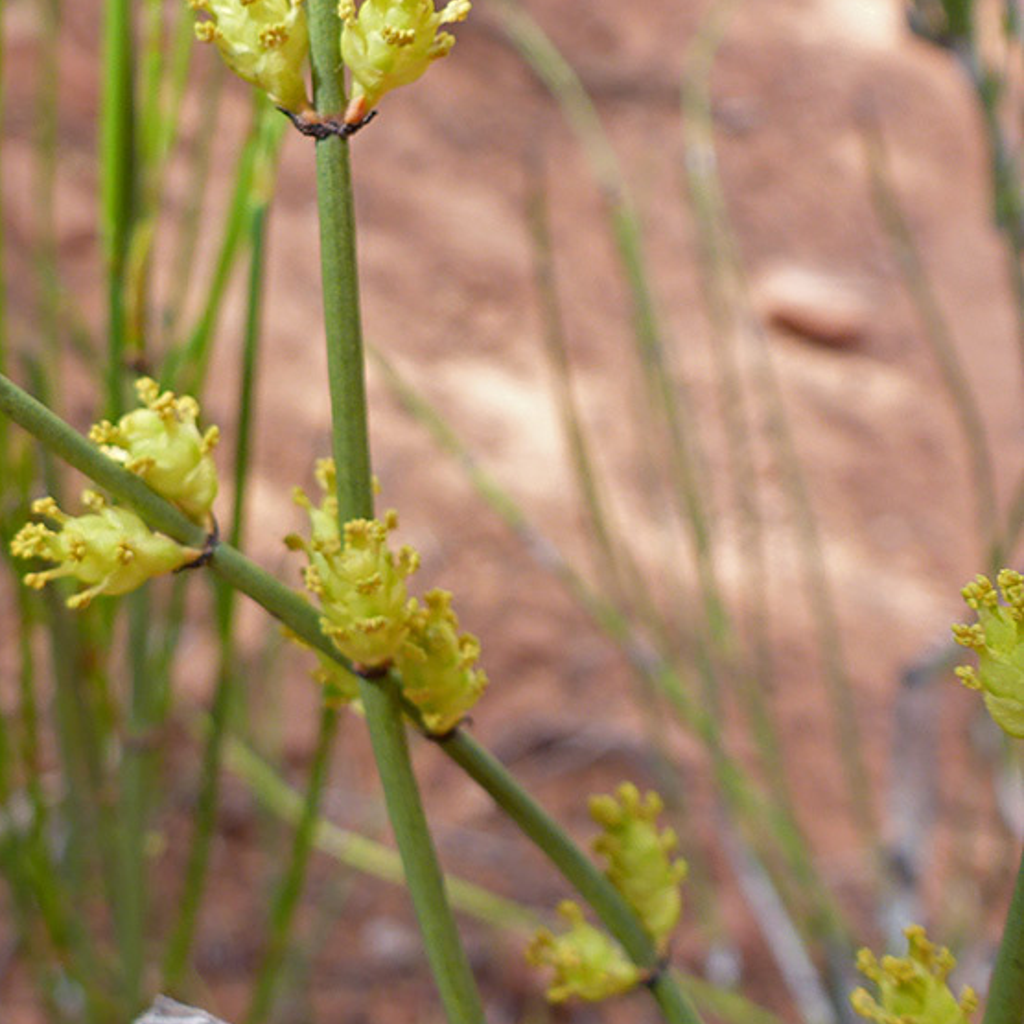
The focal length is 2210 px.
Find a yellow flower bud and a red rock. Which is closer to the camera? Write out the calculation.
Yellow flower bud: at (356, 579), depth ≈ 11.5 cm
Red rock: at (814, 306), depth ≈ 60.7 cm
Comparison: 11.5 < 60.7
Answer: yellow flower bud
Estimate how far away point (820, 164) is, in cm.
71.9
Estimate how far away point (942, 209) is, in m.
0.704
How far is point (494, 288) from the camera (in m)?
0.567
